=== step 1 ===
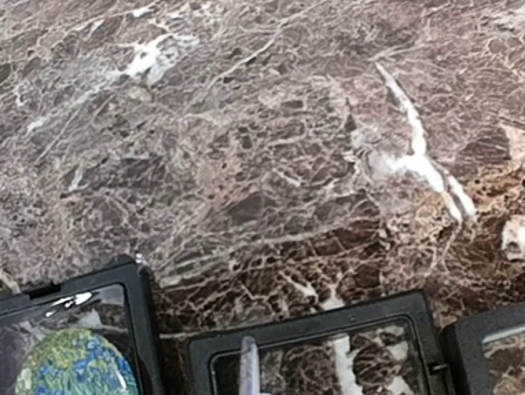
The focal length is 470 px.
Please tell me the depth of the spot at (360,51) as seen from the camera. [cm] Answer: It's 18.1 centimeters away.
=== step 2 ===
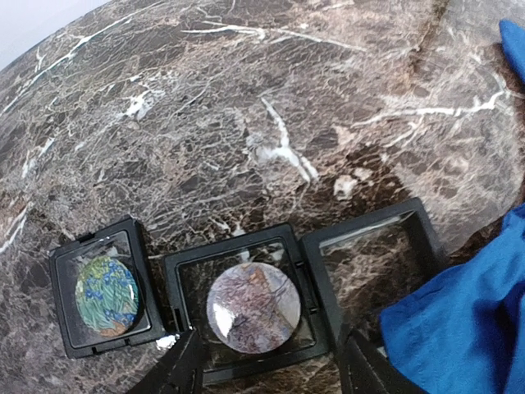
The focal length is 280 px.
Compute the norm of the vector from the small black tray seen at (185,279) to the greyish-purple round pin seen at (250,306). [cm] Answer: That's roughly 4.0 centimeters.
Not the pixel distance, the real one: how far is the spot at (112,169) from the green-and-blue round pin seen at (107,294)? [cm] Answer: It's about 8.6 centimeters.
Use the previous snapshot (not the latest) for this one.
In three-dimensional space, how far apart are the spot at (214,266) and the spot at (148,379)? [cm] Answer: Estimated: 4.2 centimeters.
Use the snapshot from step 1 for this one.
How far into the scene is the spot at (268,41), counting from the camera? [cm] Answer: Approximately 19.0 centimeters.
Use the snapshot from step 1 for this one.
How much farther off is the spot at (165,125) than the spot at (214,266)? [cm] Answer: Just about 2.8 centimeters.
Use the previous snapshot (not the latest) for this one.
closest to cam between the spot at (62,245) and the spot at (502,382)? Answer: That's the spot at (502,382).
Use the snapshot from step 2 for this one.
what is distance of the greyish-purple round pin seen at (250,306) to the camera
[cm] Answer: 12.6 centimeters from the camera.
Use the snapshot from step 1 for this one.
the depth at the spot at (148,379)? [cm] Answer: Maybe 12.5 centimeters.
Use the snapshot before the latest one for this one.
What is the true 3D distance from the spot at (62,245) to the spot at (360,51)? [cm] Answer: About 13.6 centimeters apart.
